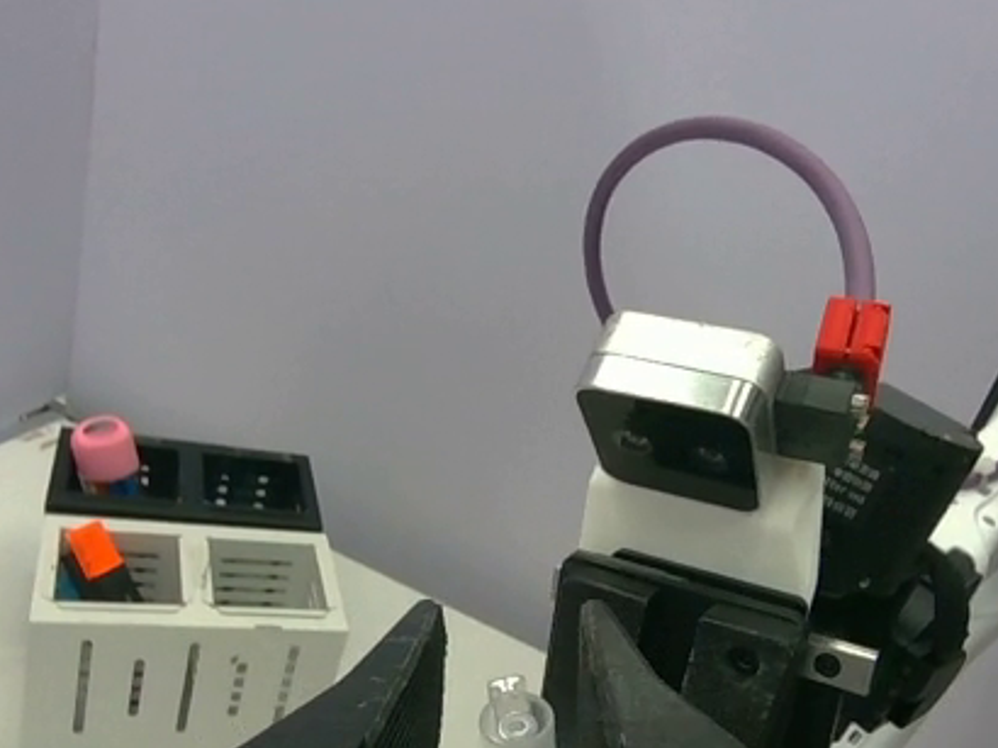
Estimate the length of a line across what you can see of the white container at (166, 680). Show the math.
True size ≈ 18.3 cm
Opposite edges: (29, 641), (338, 660)
Size in pixels = √((338 - 29)² + (660 - 641)²) = 310 px
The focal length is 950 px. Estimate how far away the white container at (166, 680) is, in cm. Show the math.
Depth = focal length × true size / size in pixels = 950 × 18.3 / 310 = 56.1 cm
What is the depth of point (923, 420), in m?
0.270
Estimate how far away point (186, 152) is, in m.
0.865
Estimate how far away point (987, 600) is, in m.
0.519
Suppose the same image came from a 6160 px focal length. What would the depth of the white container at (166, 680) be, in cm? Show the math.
Depth = focal length × true size / size in pixels = 6160 × 18.3 / 310 = 363.6 cm
